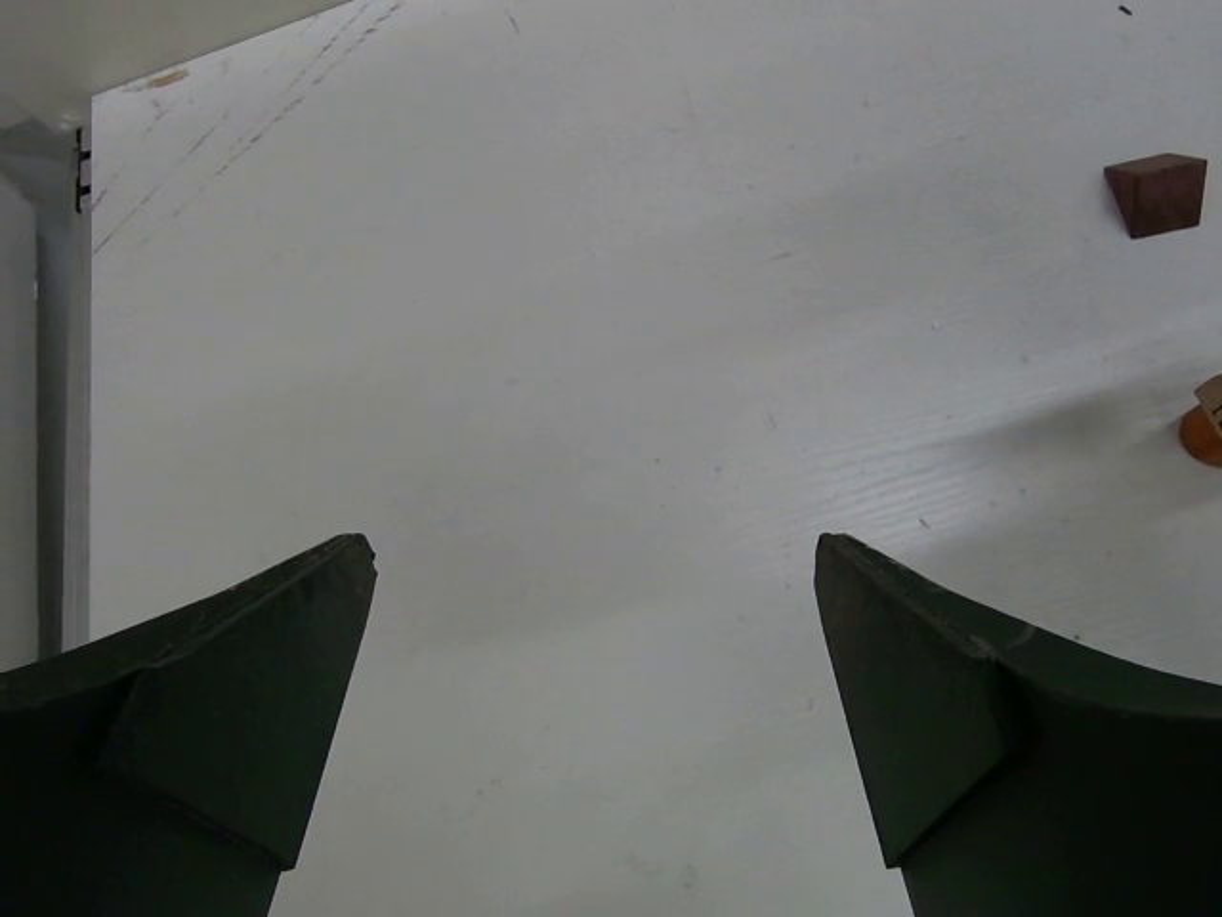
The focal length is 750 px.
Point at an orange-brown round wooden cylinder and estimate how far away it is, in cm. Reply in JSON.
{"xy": [1194, 430], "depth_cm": 30.8}
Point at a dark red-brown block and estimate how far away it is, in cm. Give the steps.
Pixel: (1159, 190)
Edge pixels: (1153, 158), (1169, 233)
Size in pixels = sqrt((1169 - 1153)**2 + (233 - 158)**2) = 77 px
True size ~ 3.4 cm
Distance = focal length * true size / size in pixels = 750 * 3.4 / 77 = 33.1 cm
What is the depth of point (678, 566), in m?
0.34
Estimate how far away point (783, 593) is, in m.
0.33
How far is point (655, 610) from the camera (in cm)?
33.6
